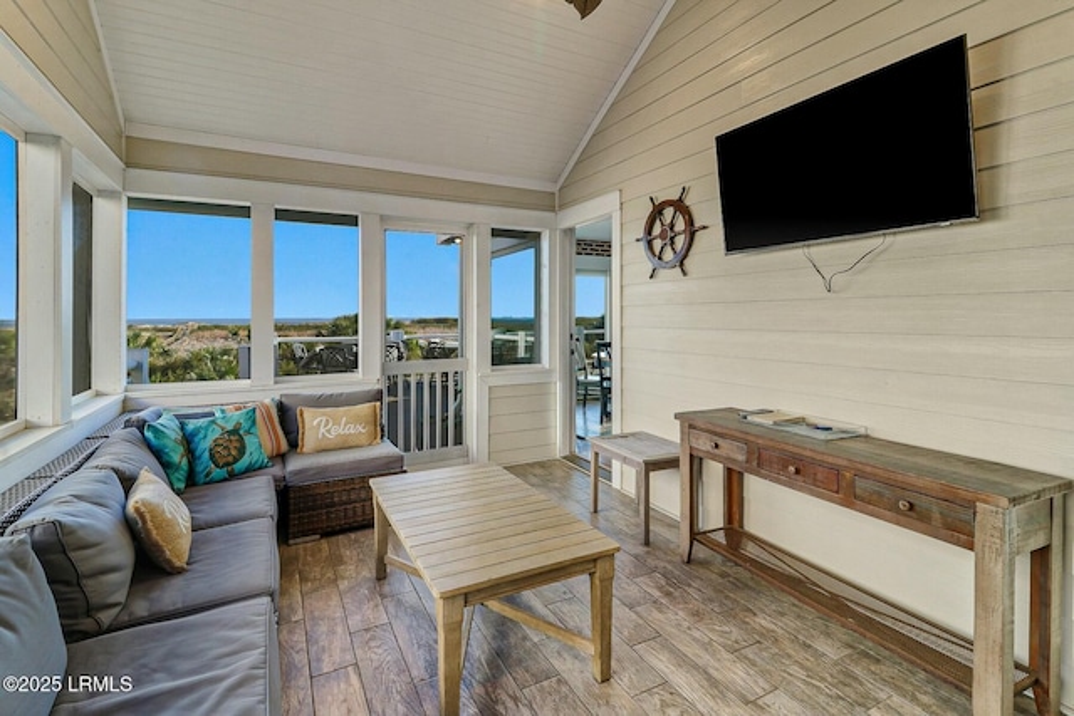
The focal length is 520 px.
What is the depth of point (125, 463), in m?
2.309
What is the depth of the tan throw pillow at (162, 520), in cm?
187.2
